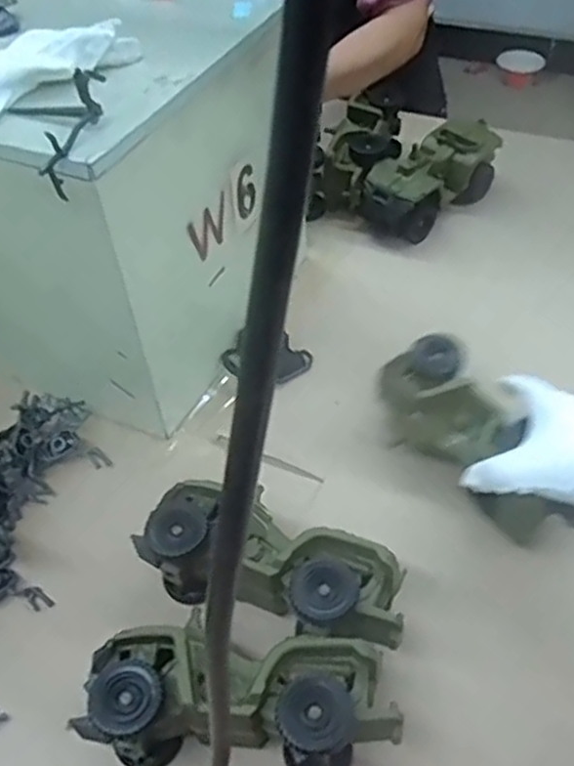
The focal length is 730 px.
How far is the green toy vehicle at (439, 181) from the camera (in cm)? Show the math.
Edge pixels: (368, 223), (496, 133)
True span ≈ 18.5 cm
Span in the image = sqrt((496 - 368)^2 + (223 - 133)^2) = 156 px
Depth = focal length * true span / span in the image = 730 * 18.5 / 156 = 86.6 cm
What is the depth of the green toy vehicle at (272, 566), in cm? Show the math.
Edge pixels: (133, 545), (401, 615)
True span ≈ 19.9 cm
Span in the image = sqrt((401 - 133)^2 + (615 - 545)^2) = 277 px
Depth = focal length * true span / span in the image = 730 * 19.9 / 277 = 52.4 cm
